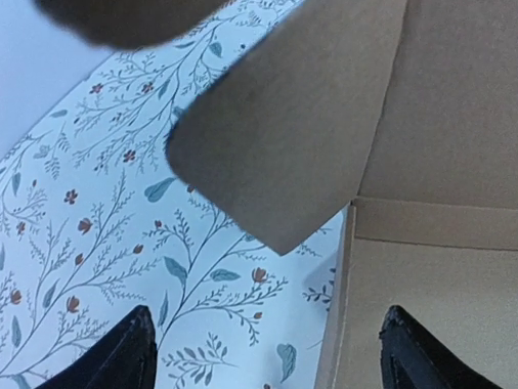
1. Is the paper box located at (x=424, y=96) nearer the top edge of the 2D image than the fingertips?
yes
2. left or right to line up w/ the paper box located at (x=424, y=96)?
right
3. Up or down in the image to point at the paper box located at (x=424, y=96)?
up
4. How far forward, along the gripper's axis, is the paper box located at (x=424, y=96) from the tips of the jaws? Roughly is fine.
7cm
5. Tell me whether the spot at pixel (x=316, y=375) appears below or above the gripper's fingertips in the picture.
below
